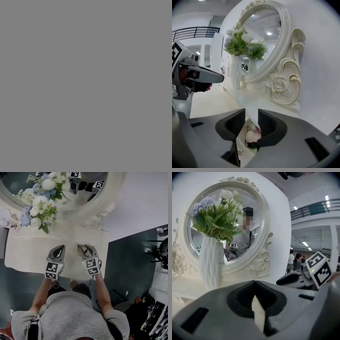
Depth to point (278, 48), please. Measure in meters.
0.158
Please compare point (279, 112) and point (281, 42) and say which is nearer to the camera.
point (281, 42)
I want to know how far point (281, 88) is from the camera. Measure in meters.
0.177
